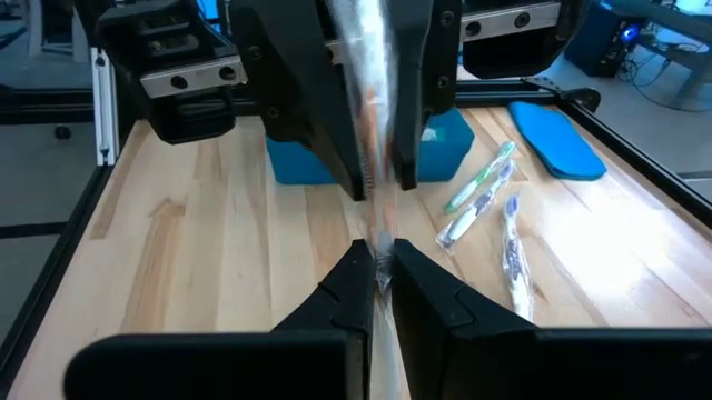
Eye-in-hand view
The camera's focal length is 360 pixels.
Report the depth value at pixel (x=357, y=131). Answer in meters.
I'd say 0.095 m.
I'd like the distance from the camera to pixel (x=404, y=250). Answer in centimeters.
Around 9.7 cm.
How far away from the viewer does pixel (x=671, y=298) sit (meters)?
Roughly 0.363 m from the viewpoint.
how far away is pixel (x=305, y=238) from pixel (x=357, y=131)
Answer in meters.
Roughly 0.304 m.
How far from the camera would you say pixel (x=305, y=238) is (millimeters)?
Close to 388 mm.
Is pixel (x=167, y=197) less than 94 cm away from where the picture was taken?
yes
